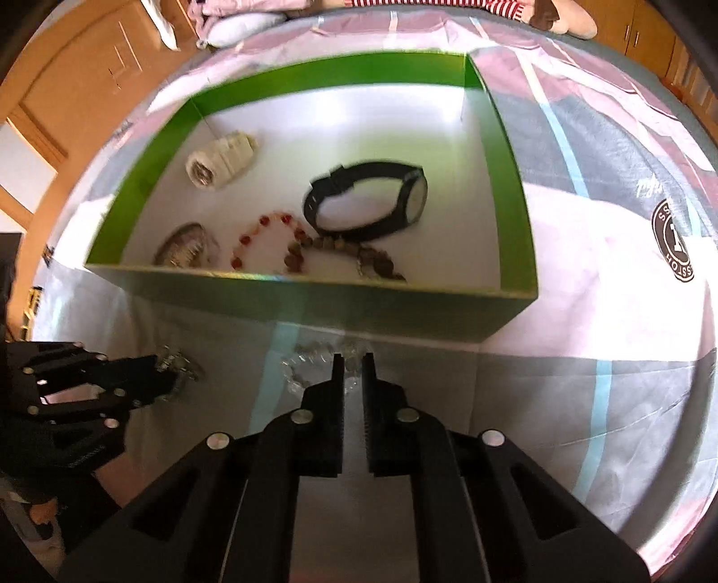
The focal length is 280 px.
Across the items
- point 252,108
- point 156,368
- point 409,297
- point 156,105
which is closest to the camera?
point 409,297

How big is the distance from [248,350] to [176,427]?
0.277 feet

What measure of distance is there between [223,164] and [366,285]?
19.1cm

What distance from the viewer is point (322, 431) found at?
7.7 cm

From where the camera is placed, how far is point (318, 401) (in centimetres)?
9.1

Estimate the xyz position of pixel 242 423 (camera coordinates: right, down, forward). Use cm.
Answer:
(-6.8, 7.9, 14.4)

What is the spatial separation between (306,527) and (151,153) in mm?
310

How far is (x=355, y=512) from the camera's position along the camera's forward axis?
0.115 m

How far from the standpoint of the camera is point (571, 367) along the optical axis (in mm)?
122

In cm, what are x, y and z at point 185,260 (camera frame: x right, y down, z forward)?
(-12.9, -2.5, 18.2)

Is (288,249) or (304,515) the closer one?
(304,515)

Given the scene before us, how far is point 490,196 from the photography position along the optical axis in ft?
0.424

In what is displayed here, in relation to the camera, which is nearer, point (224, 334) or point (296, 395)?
point (296, 395)

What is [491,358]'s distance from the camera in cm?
13.5

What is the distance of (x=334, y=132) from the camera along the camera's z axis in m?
0.219

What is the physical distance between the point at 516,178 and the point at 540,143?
0.168 metres

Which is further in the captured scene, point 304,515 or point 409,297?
point 304,515

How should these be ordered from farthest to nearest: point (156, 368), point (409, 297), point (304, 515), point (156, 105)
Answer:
point (156, 105) > point (156, 368) > point (304, 515) > point (409, 297)

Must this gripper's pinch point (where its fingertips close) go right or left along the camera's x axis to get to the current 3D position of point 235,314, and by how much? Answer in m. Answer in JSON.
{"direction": "left", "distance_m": 0.077}

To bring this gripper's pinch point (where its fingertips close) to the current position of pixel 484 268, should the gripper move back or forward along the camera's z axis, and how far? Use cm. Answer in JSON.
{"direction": "forward", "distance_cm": 2.1}

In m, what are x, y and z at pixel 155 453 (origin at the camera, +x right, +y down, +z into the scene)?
(-0.150, 0.121, 0.142)

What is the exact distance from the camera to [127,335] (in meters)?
0.183

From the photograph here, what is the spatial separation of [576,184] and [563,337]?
0.448 ft

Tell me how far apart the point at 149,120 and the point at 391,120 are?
55.8 centimetres

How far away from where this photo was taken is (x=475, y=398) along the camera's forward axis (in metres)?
0.129

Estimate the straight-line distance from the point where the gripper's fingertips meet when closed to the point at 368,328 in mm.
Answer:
23

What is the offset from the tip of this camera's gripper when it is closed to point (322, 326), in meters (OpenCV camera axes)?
(-0.019, -0.018, 0.025)
